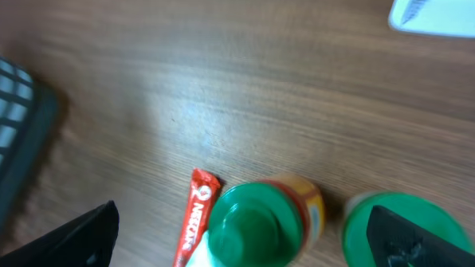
Of the green-lidded jar near column 422, row 212 and the bottle near column 267, row 216, the fingertips are closer to the bottle.
